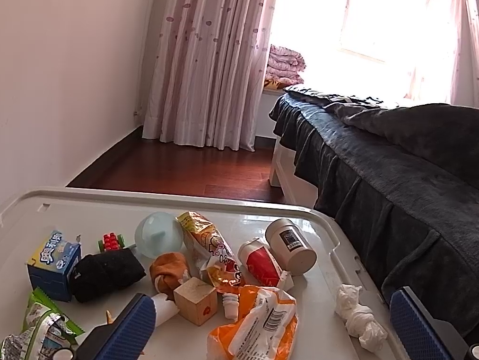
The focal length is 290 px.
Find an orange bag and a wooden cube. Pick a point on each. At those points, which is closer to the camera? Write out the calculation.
Orange bag: at (255, 336), depth: about 25.2 cm
Wooden cube: at (196, 301), depth: about 28.2 cm
Comparison: 25.2 < 28.2
Closer: orange bag
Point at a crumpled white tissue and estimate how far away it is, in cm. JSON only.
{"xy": [356, 316], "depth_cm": 30.3}
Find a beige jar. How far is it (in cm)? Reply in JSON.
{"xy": [291, 246], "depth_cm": 38.1}
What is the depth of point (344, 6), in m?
2.06
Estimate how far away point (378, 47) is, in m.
2.29
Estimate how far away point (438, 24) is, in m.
2.04
